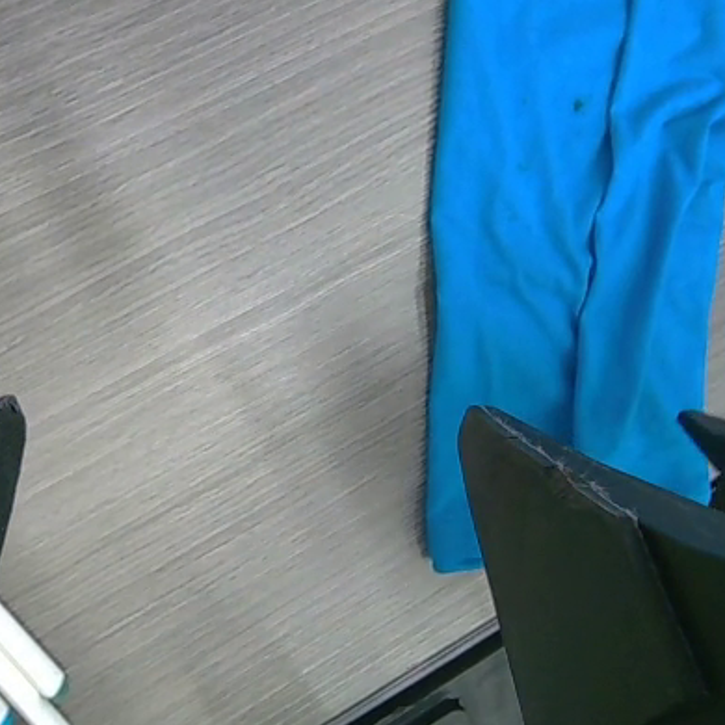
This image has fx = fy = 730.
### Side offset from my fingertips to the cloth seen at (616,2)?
Right: 182 mm.

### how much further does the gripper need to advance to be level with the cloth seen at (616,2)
Approximately 272 mm.

